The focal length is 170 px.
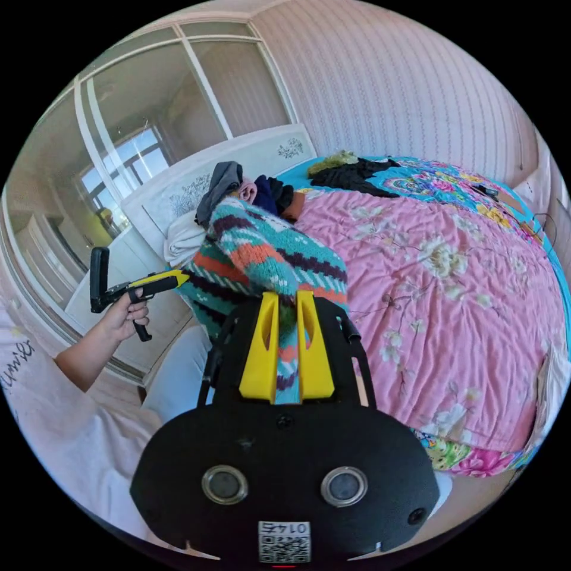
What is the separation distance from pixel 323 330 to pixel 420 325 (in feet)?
0.941

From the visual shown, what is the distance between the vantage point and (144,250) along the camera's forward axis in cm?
78.2

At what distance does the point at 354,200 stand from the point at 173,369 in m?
0.819

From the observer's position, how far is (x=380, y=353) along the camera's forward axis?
252 millimetres

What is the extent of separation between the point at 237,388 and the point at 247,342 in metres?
0.024

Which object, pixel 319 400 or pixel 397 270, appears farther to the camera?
pixel 397 270

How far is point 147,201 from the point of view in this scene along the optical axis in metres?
0.630

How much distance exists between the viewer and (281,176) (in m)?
1.086

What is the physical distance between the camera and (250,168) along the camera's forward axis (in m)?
0.957

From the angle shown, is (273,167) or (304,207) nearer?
(304,207)

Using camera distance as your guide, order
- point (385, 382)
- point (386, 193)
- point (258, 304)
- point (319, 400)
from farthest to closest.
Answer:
point (386, 193) → point (385, 382) → point (258, 304) → point (319, 400)

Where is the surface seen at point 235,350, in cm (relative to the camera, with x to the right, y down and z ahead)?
(-2.3, 2.8, 7.4)

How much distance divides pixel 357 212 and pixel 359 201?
0.338 feet

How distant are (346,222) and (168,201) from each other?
0.893 metres

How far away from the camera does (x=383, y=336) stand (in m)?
0.264

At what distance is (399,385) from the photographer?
0.210 meters

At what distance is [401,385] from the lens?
0.208 m

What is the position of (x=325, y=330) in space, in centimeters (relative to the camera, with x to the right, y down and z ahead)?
(2.1, 2.0, 8.4)

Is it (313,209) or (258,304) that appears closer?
(258,304)

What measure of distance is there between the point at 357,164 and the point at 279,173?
59.4 centimetres

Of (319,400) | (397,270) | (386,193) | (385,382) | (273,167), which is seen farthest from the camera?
(273,167)

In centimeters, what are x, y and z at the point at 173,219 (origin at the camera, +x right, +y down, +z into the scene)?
(-61.2, -39.3, 76.3)

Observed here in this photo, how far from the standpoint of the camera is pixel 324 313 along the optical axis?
0.310 ft
